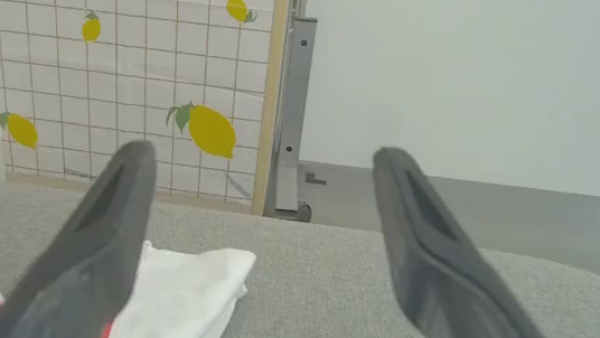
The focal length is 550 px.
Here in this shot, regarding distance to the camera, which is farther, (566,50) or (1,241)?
(566,50)

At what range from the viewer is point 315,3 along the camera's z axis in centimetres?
97.9

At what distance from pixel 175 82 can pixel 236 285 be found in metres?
0.63

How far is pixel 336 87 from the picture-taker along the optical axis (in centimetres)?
105.6

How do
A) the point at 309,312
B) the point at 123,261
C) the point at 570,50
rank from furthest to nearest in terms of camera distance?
the point at 570,50
the point at 309,312
the point at 123,261

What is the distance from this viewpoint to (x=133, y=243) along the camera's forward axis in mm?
89

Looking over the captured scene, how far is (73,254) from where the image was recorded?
7.7cm

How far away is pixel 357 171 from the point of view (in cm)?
115.6

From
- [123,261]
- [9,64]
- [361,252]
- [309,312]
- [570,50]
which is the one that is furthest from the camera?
[570,50]

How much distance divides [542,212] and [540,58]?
1.142 ft

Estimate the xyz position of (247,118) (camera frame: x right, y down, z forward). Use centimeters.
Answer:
(-8.6, -8.4, 90.7)

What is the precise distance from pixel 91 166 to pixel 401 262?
3.123 feet

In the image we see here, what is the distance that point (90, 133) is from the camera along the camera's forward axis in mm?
929

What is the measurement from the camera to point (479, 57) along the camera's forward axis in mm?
1022

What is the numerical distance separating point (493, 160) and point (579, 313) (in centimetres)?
76.7

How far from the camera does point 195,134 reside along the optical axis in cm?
92.3

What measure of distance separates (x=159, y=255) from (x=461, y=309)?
27.2 cm

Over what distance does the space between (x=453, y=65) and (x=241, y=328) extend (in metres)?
0.83

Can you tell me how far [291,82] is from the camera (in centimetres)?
102.9

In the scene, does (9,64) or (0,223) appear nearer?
(0,223)

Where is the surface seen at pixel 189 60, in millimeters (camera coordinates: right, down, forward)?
(-176, -173, 863)

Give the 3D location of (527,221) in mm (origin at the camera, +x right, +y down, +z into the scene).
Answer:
(468, 104, 1212)
